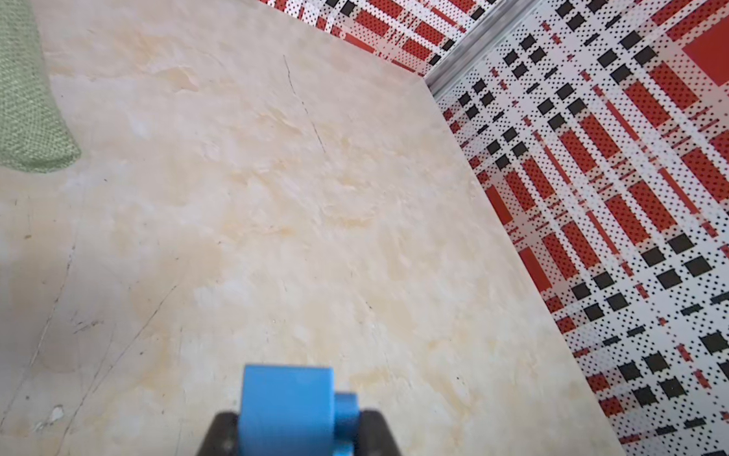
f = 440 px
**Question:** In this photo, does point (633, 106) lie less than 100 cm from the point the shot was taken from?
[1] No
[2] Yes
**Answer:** 2

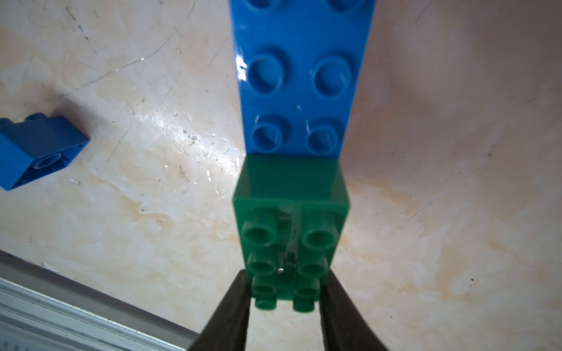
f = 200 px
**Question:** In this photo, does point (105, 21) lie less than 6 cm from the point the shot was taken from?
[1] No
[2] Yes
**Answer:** 1

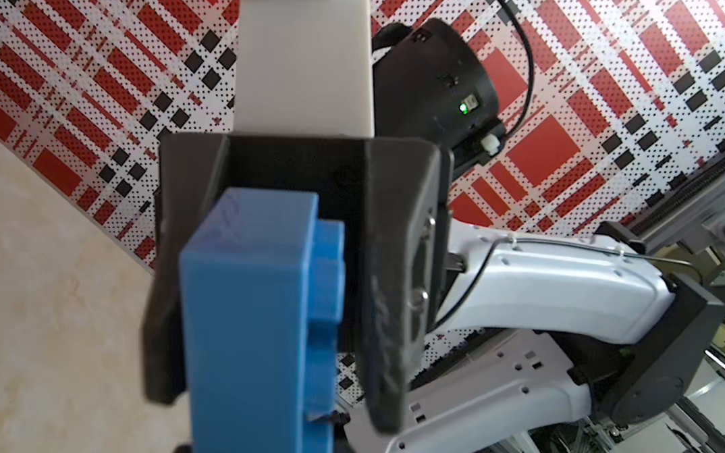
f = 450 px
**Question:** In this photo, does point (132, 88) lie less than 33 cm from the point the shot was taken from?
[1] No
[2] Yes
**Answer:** 1

